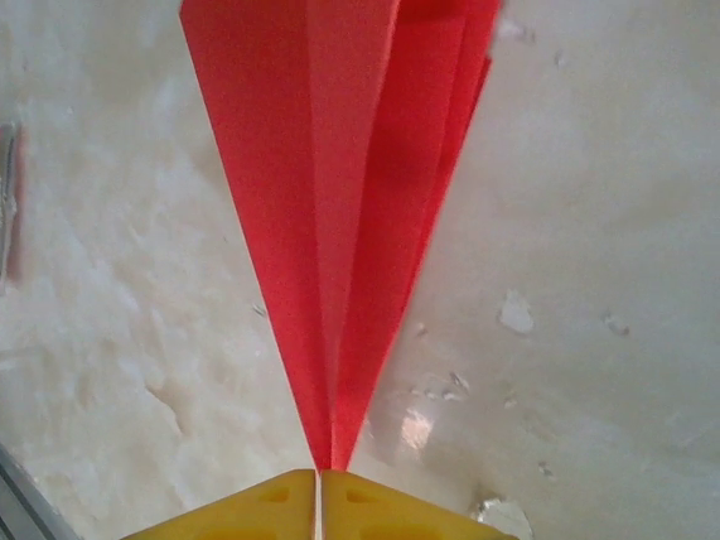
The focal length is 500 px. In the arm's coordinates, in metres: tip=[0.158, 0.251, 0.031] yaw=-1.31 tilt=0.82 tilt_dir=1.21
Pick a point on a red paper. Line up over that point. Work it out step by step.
Red paper: at (339, 100)
Where the gripper would land: (388, 463)
Offset right in the image ~ -0.010 m
Offset up in the image ~ 0.082 m
Image right, in the arm's axes = (cos(yaw), sin(yaw)) = (cos(-1.31), sin(-1.31)) = (0.258, -0.966)
Image up, in the arm's axes = (-sin(yaw), cos(yaw)) = (0.966, 0.258)
Move = offset right * image right + offset up * image up = -0.010 * (0.258, -0.966) + 0.082 * (0.966, 0.258) = (0.077, 0.031) m
Target = tip + move = (0.158, 0.251) + (0.077, 0.031) = (0.235, 0.282) m
Distance to move = sqrt(0.077**2 + 0.031**2) = 0.083 m
Lined up before moving (within 0.02 m)? 0.083 >= 0.02, so no
